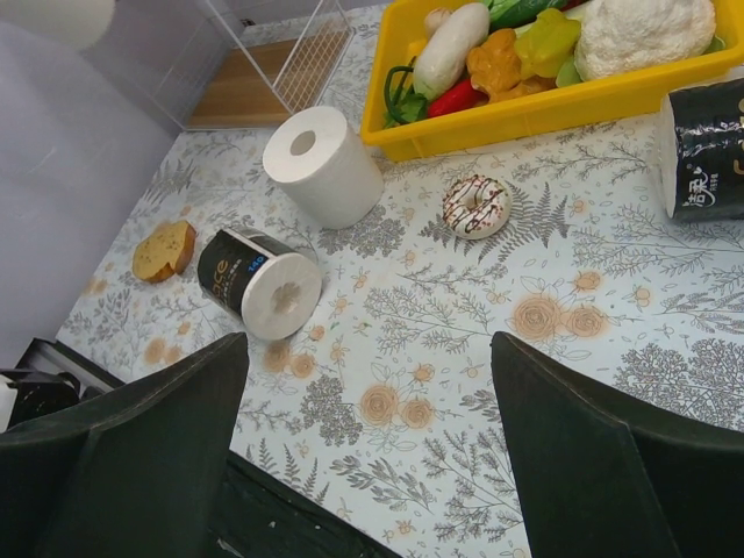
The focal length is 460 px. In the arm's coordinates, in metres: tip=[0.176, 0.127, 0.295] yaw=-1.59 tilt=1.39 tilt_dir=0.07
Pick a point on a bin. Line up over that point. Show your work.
Bin: at (523, 114)
Spot straight below the gripper: (524, 455)
Gap right in the picture: about 0.056 m
Gap up in the picture: about 0.323 m
Picture right, in the arm's axes = (cos(yaw), sin(yaw)) = (cos(-1.59), sin(-1.59)) = (-0.019, -1.000)
Picture up, in the arm's axes = (-sin(yaw), cos(yaw)) = (1.000, -0.019)
Move = gap right * picture right + gap up * picture up = 0.056 * (-0.019, -1.000) + 0.323 * (1.000, -0.019) = (0.322, -0.062) m
New position = tip + move = (0.176, 0.127) + (0.322, -0.062) = (0.498, 0.065) m
Length of the move = sqrt(0.322^2 + (-0.062)^2) = 0.328 m
Lined up to begin with (within 0.02 m)? 0.328 >= 0.02, so no
